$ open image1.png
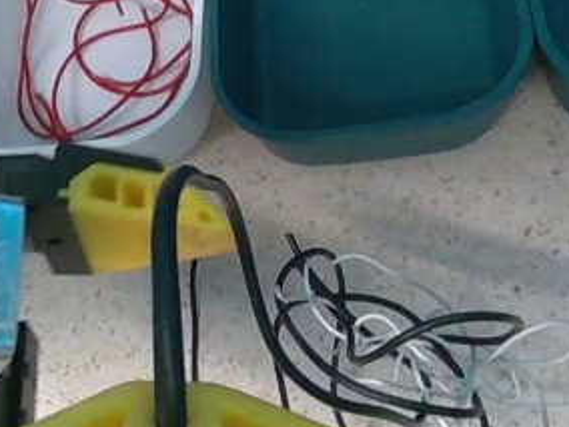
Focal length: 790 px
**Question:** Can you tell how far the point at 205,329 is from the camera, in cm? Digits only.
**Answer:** 44.2

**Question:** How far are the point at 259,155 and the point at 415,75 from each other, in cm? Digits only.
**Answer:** 10.2

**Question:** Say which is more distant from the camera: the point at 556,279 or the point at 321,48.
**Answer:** point at 321,48

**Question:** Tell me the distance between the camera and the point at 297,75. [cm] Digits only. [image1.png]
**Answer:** 48.4

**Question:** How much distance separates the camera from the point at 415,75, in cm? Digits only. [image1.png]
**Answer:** 46.8

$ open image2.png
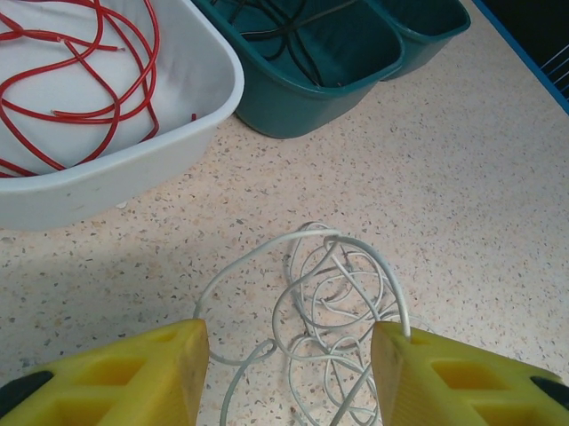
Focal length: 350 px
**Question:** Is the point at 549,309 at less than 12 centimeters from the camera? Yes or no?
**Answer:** no

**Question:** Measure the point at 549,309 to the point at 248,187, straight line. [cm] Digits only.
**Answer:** 28.1

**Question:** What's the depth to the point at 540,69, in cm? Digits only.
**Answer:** 60.5

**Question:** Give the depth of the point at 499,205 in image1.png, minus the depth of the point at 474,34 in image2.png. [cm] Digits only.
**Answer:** -11.2

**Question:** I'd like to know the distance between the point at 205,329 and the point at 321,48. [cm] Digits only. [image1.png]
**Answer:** 18.4

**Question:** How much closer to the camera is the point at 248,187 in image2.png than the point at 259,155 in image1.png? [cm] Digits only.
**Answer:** 23.2

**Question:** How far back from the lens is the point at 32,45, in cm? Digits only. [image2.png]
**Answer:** 22.8

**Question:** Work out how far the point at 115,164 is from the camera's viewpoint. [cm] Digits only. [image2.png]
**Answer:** 14.3

